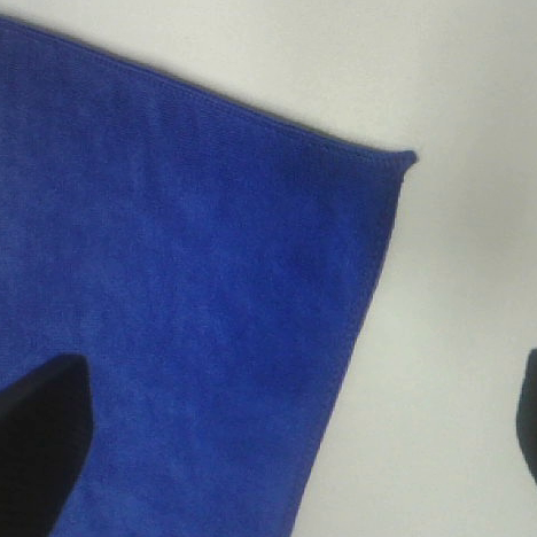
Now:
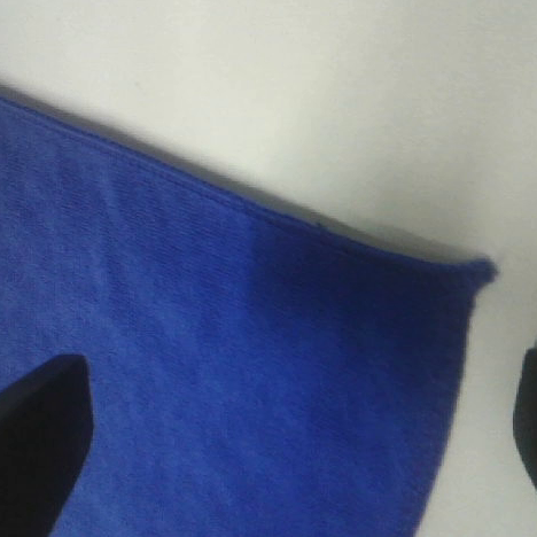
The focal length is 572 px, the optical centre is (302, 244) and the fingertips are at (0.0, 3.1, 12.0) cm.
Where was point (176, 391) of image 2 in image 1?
[190, 262]
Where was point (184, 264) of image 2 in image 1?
[208, 165]
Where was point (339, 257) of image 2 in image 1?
[322, 152]
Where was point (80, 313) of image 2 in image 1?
[115, 209]
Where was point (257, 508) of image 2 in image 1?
[246, 342]
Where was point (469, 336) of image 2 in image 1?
[399, 200]
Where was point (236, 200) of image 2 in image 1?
[256, 116]
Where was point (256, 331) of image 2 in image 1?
[258, 210]
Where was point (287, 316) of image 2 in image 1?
[282, 196]
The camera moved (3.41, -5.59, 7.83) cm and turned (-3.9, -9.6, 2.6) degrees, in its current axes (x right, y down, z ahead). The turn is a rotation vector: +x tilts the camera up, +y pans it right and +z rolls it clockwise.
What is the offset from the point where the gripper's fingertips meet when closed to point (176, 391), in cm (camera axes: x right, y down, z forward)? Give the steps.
Same point in image 1: (190, 262)
Lens distortion: small
With the camera's turn undone = (190, 262) rotated by (3.9, 9.6, -2.6) degrees = (287, 226)
Parallax in y = 226 - 391 = -165 px
Pixels from centre = 226 - 244 = -18 px
Depth = (focal length · move down - pixels from centre · move ahead) / parallax = (572 · (-5.59) - (-18) · 7.83) / (-165) = (-3197.48 - (-140.94)) / (-165) = -3056.54 / (-165) = 18.5 cm
Right of the camera = (x - centre x) · depth / focal length = (176 - 302) · 18.5 / 572 = -4.1 cm
Down from the camera = (y - centre y) · depth / focal length = (391 - 244) · 18.5 / 572 = 4.8 cm
Offset = (right, down, depth) - fingertips = (-4.1, 4.8, 18.5) - (0.0, 3.1, 12.0) = (-4.1, 1.7, 6.5) cm
If I closed now, would that point be between the fingertips? no
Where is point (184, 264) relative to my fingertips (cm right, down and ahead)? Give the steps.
Same point in image 1: (208, 165)
Lens distortion: small
With the camera's turn undone = (208, 165) rotated by (3.9, 9.6, -2.6) degrees = (300, 128)
Parallax in y = 128 - 264 = -136 px
Pixels from centre = 128 - 244 = -116 px
Depth = (focal length · move down - pixels from centre · move ahead) / parallax = (572 · (-5.59) - (-116) · 7.83) / (-136) = (-3197.48 - (-908.28)) / (-136) = -2289.2 / (-136) = 16.8 cm
Right of the camera = (x - centre x) · depth / focal length = (184 - 302) · 16.8 / 572 = -3.5 cm
Down from the camera = (y - centre y) · depth / focal length = (264 - 244) · 16.8 / 572 = 0.6 cm
Offset = (right, down, depth) - fingertips = (-3.5, 0.6, 16.8) - (0.0, 3.1, 12.0) = (-3.5, -2.5, 4.8) cm
If I closed now, would that point be between the fingertips? no
